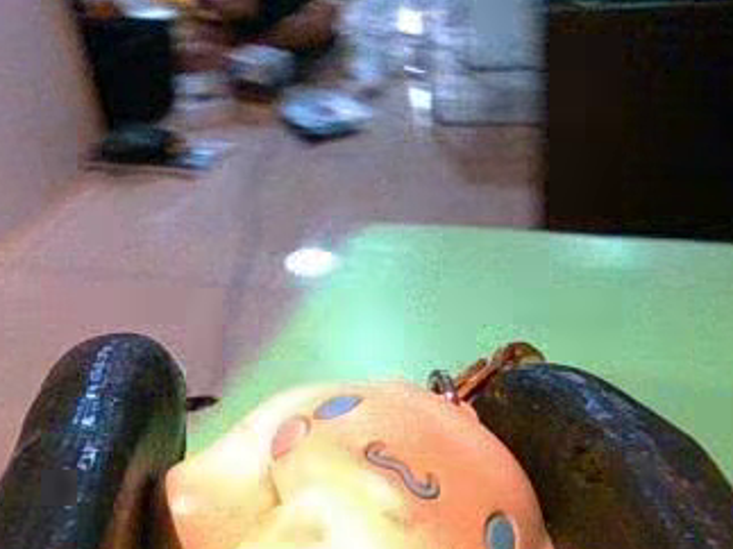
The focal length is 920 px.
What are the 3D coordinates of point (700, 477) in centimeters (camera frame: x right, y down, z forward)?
(2.5, 1.6, 7.3)

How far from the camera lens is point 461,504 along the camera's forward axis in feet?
0.245

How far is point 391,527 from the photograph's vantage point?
0.238ft

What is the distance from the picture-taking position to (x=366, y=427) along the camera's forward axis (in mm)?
81

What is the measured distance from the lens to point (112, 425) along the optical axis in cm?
7.7

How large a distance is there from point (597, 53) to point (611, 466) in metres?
0.821

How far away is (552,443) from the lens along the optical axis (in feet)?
0.270

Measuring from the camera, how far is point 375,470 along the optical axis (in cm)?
7.7

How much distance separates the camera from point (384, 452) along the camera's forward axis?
0.078m

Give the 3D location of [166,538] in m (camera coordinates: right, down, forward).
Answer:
(-0.017, 0.023, 0.078)

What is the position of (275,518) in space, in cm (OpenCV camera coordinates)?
(-0.8, 2.0, 7.6)

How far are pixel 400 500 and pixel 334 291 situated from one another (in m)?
0.415

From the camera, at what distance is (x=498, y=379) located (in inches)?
3.65

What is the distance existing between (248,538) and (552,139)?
0.848 m

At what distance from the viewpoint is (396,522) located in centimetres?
7.3

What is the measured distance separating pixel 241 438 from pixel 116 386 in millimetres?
13
